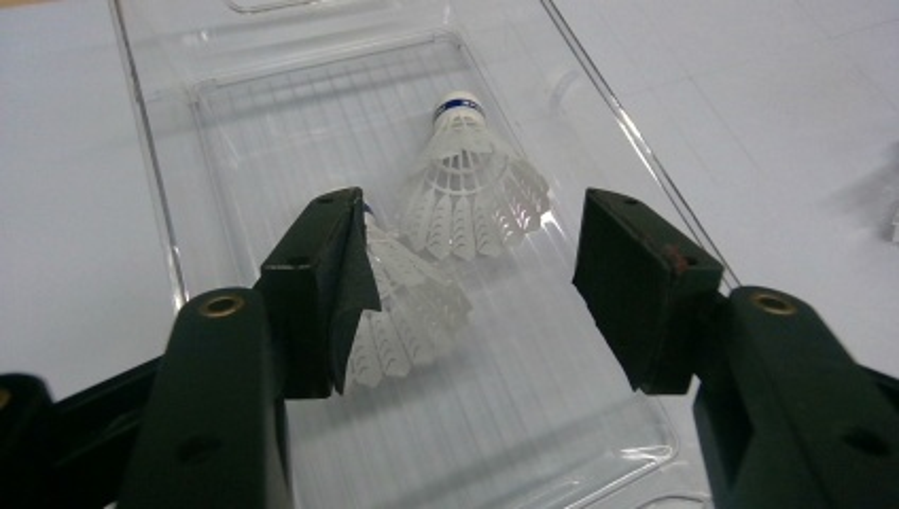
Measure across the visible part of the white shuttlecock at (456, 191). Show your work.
Physical size ~ 6.3 cm
Endpoints: (405, 235), (510, 146)
Apparent size = sqrt((510 - 405)**2 + (235 - 146)**2) = 138 px
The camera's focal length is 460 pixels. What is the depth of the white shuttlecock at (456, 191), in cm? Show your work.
Distance from the camera = focal length * physical size / apparent size = 460 * 6.3 / 138 = 21.0 cm
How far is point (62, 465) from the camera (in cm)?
6.2
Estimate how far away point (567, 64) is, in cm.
27.4
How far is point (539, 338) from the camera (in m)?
0.205
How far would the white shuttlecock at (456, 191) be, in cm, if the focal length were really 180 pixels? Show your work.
Distance from the camera = focal length * physical size / apparent size = 180 * 6.3 / 138 = 8.2 cm
